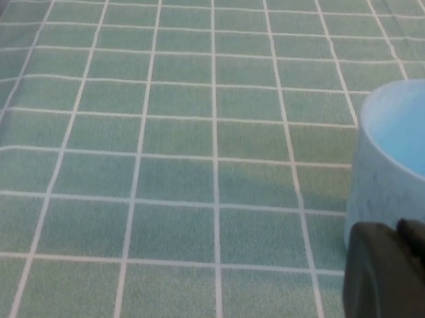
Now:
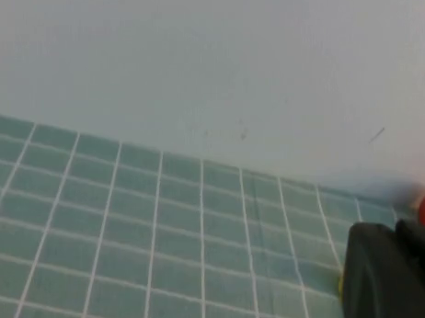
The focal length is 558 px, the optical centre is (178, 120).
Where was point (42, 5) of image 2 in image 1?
out of view
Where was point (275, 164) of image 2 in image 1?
out of view
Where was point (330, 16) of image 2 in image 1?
out of view
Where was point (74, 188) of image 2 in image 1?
[173, 15]
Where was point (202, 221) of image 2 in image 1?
[324, 22]
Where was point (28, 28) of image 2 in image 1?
out of view
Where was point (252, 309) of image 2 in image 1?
hidden
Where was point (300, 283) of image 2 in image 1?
out of view
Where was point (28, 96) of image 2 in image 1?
out of view
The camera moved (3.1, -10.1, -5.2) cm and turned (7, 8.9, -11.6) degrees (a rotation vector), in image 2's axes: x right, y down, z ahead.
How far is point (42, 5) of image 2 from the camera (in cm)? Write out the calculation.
Match in image 1: out of view, so can't triangulate
Estimated depth: about 49.6 cm
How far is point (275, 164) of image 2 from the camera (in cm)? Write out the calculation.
Match in image 1: out of view, so can't triangulate
Estimated depth: about 61.3 cm
